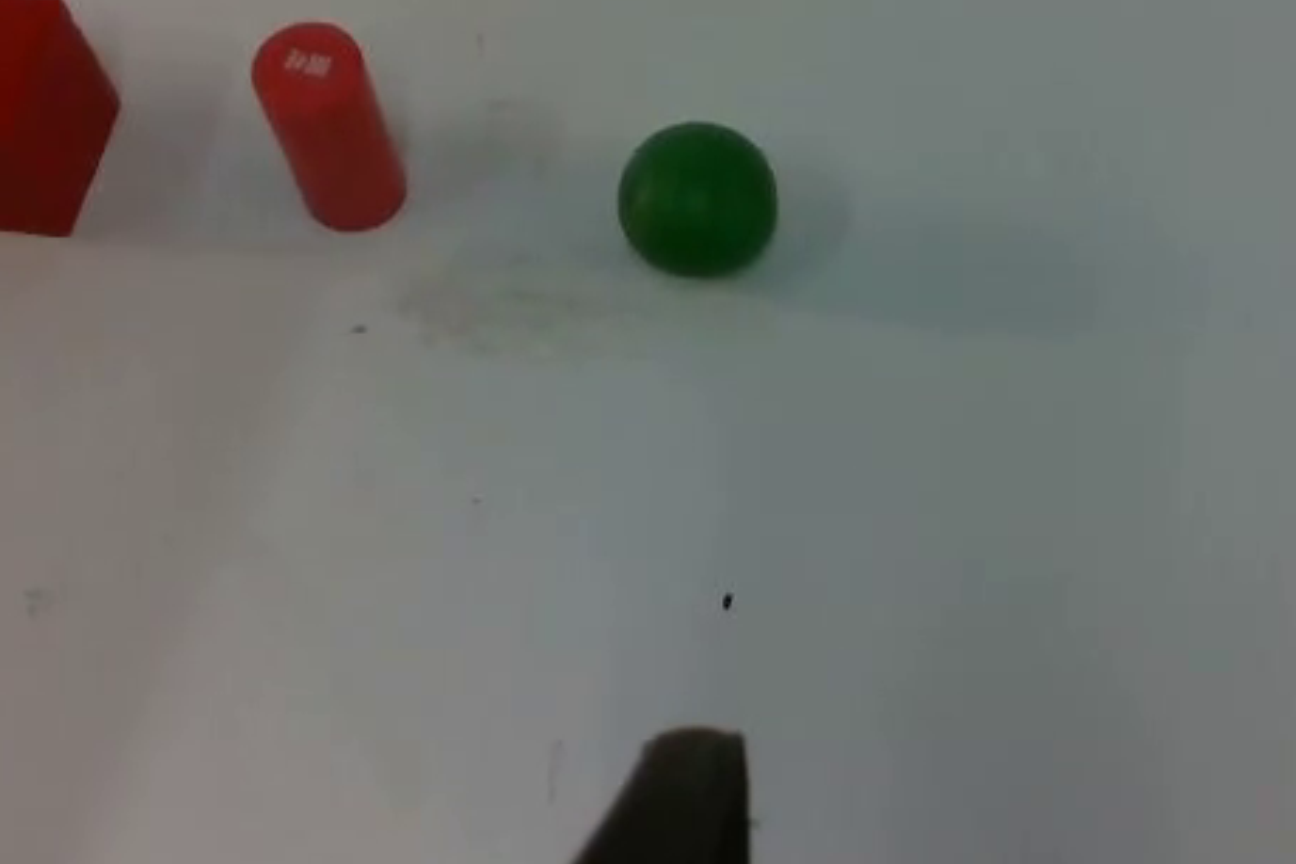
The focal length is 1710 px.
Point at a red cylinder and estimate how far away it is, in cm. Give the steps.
Pixel: (309, 72)
Opposite edges: (281, 145), (379, 110)
Size in pixels = √((379 − 281)² + (145 − 110)²) = 104 px
True size ≈ 2.7 cm
Depth = focal length × true size ÷ size in pixels = 1710 × 2.7 ÷ 104 = 44.4 cm
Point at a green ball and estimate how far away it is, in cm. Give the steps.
Pixel: (698, 190)
Opposite edges: (619, 199), (775, 199)
Size in pixels = 775 − 619 = 156 px
True size ≈ 4.2 cm
Depth = focal length × true size ÷ size in pixels = 1710 × 4.2 ÷ 156 = 46.0 cm
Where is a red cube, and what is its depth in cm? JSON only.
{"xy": [21, 100], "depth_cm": 45.4}
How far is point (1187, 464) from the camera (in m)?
0.46
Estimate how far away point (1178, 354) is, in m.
0.48
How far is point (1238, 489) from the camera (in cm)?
46.0
